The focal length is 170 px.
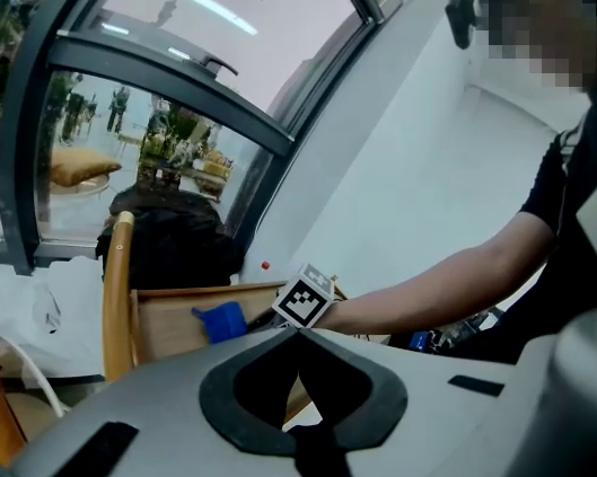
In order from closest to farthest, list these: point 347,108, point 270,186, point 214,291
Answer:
1. point 214,291
2. point 347,108
3. point 270,186

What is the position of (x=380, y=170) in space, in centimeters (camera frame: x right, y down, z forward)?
(27.9, -23.1, 53.3)

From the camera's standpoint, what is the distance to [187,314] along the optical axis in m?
0.27

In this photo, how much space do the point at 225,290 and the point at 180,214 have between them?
1.163ft

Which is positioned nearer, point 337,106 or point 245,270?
point 337,106

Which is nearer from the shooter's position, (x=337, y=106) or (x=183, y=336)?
(x=183, y=336)

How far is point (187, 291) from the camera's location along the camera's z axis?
0.967 feet

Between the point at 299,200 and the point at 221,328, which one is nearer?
the point at 221,328

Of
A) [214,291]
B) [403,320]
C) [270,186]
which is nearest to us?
[403,320]

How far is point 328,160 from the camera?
57.9 cm

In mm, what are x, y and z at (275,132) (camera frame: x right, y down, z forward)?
(-82, -400, 584)

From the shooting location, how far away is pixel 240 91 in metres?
0.44

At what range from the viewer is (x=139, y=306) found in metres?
0.22

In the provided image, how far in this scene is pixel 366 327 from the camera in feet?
0.72

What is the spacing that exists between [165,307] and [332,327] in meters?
0.30

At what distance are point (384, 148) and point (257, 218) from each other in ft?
1.88

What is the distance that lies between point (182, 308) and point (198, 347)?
0.08 metres

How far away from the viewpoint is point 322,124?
602 mm

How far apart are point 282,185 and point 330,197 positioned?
8.92 inches

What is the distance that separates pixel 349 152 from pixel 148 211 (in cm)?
69.8

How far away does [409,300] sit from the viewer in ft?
0.65

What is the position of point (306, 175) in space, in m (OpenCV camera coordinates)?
(0.031, -0.240, 0.629)

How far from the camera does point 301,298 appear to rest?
227 millimetres
